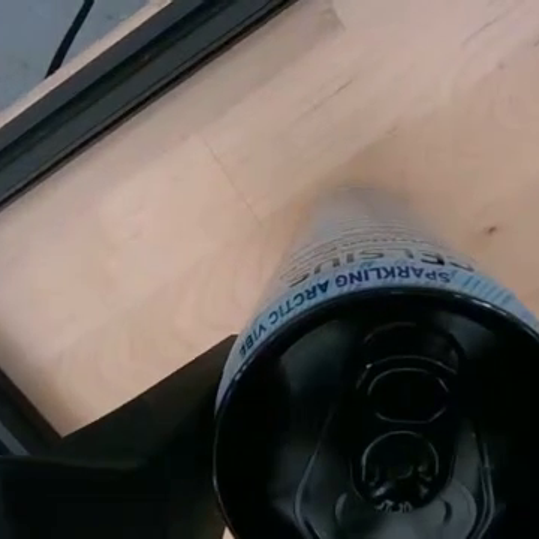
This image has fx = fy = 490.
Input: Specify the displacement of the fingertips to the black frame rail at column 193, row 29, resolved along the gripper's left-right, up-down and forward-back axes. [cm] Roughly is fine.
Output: Left by 7 centimetres / up by 8 centimetres / forward by 10 centimetres.
